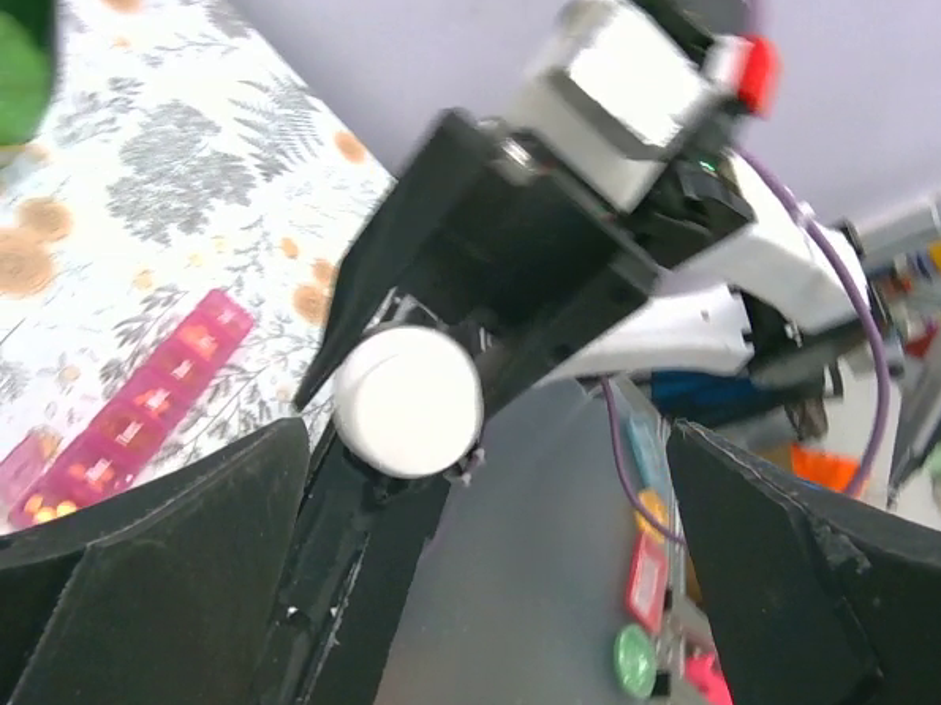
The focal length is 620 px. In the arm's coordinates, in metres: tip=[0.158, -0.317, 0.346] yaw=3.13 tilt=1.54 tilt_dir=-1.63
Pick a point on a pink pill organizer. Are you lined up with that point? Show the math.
Pink pill organizer: pixel (100, 465)
Going straight down, the gripper lands at: (30, 636)
Gap right in the picture ≈ -0.007 m, after correcting for the viewing angle (in raw pixels, the point is right of the landing spot)
Gap up in the picture ≈ 0.088 m
Picture right, in the arm's axes = (cos(yaw), sin(yaw)) = (cos(3.13), sin(3.13)) = (-1.000, 0.012)
Picture up, in the arm's axes = (-sin(yaw), cos(yaw)) = (-0.012, -1.000)
Move = gap right × picture right + gap up × picture up = -0.007 × (-1.000, 0.012) + 0.088 × (-0.012, -1.000) = (0.006, -0.088) m
Goal = tip + move = (0.158, -0.317) + (0.006, -0.088) = (0.164, -0.405) m
Length of the move = √(0.006² + (-0.088)²) = 0.088 m
Lined up (within 0.02 m)? 0.088 ≥ 0.02, so no
